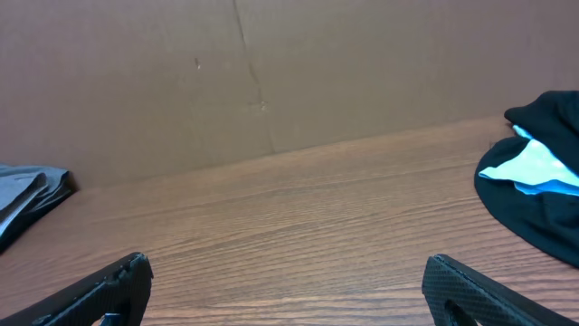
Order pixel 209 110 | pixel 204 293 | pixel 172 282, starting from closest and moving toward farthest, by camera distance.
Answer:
pixel 204 293, pixel 172 282, pixel 209 110

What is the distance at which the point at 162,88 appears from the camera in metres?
0.593

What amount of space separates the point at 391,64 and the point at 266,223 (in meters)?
0.374

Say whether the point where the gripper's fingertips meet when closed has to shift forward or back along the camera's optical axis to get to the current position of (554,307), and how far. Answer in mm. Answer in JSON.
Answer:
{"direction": "forward", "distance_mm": 144}

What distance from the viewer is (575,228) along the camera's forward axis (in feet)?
0.939

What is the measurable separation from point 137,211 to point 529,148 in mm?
667

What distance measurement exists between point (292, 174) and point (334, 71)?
21.1cm

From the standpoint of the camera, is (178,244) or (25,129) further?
(25,129)

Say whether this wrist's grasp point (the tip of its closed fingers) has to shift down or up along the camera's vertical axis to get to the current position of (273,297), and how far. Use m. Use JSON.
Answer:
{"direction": "down", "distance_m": 0.110}

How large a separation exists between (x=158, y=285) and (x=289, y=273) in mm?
171

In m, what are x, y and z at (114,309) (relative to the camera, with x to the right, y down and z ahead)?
(-0.046, 0.039, 0.078)

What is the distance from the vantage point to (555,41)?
0.516m

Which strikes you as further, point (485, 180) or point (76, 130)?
point (76, 130)

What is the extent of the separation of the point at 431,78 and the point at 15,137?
2.970ft

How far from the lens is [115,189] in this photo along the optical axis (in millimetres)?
694

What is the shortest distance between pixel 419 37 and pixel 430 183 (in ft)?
0.904

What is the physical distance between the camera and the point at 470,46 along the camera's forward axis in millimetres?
529

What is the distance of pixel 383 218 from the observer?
38.4 cm

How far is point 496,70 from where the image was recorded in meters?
0.543

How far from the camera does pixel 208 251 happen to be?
1.338 feet

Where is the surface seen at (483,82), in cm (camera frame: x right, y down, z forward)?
(37.6, -15.1, 55.6)

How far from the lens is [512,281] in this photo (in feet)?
0.874

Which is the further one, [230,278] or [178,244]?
[178,244]

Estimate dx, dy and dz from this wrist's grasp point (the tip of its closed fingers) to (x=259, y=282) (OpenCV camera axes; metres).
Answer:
(-0.032, 0.104, 0.241)

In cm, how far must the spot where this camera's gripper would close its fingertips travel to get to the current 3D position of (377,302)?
22.7

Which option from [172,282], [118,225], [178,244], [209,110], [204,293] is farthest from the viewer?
[209,110]

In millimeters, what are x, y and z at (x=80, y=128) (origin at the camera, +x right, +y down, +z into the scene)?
(-457, -74, 642)
